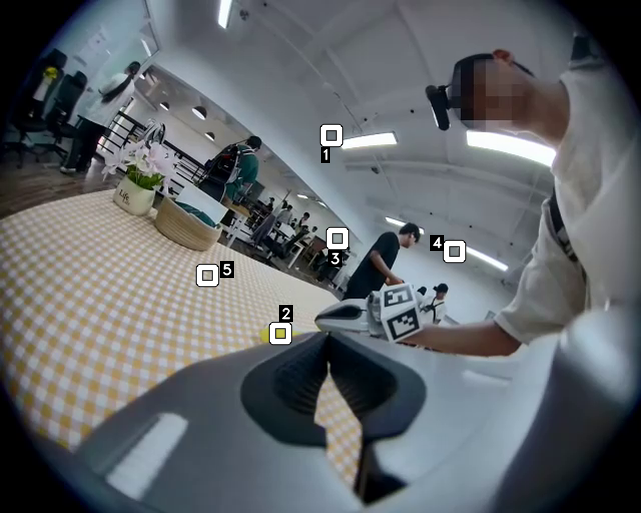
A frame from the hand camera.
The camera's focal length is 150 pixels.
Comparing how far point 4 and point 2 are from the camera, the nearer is point 2.
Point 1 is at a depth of 11 feet.
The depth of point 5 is 1 foot.
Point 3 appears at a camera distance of 21 feet.
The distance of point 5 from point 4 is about 18 feet.
